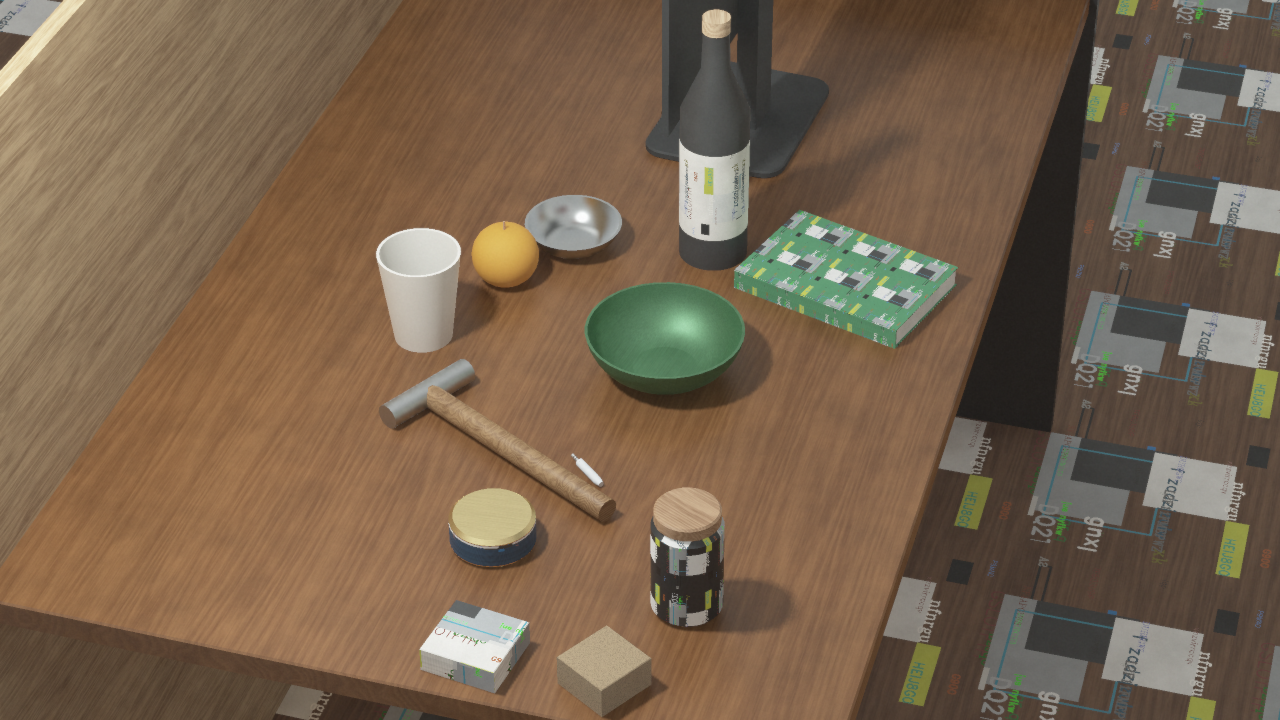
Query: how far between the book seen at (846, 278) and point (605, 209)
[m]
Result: Roughly 0.29 meters in a straight line.
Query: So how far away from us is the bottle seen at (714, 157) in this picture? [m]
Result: Its depth is about 3.03 meters.
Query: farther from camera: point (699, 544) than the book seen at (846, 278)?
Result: No
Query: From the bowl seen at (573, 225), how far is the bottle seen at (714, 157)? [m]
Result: About 0.23 meters.
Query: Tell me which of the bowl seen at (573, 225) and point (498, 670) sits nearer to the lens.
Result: Point (498, 670) is nearer.
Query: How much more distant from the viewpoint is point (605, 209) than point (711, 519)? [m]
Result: It's 0.57 meters farther away.
